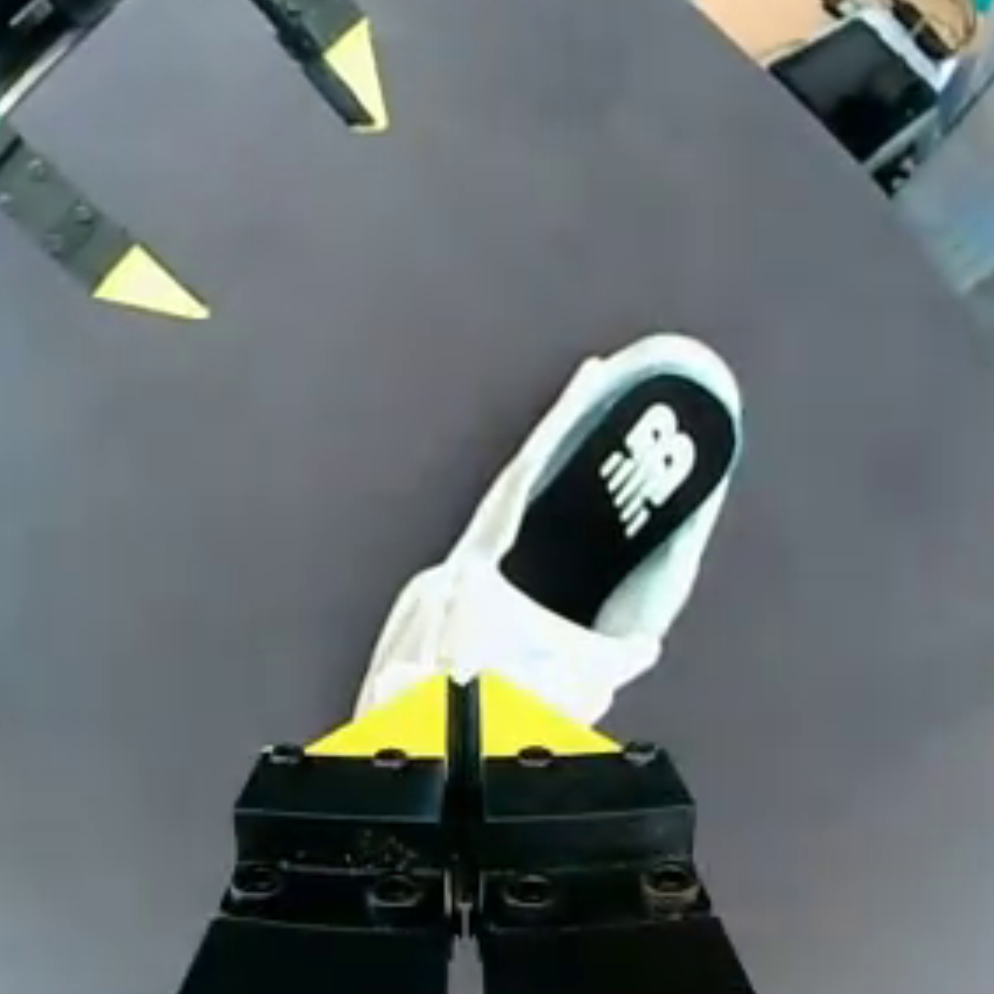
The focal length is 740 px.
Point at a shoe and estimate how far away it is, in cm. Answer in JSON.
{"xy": [568, 575], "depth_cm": 34.0}
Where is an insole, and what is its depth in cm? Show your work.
Location: (656, 460)
Edge pixels: (572, 456), (670, 536)
Span in the image = √((670 - 572)² + (536 - 456)²) = 127 px
Actual span ≈ 5.6 cm
Distance = focal length · actual span / span in the image = 740 · 5.6 / 127 = 32.6 cm
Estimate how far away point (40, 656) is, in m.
0.384
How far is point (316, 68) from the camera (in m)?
0.232
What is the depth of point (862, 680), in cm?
35.9
